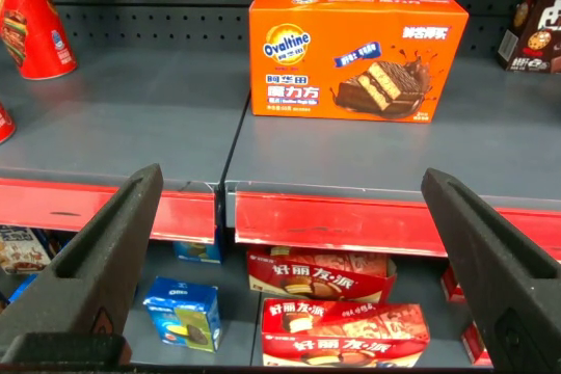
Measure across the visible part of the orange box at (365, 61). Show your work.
Real span ≈ 16.7 cm
Endpoints: (249, 61), (453, 61)
Span in pixels = 453 - 249 = 204 px
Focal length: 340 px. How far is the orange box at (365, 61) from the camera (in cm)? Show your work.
Distance = focal length * real span / span in pixels = 340 * 16.7 / 204 = 27.8 cm
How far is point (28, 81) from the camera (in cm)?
40.5
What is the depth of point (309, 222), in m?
0.252
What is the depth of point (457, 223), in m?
0.100
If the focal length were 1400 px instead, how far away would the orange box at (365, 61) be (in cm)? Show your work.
Distance = focal length * real span / span in pixels = 1400 * 16.7 / 204 = 114.6 cm
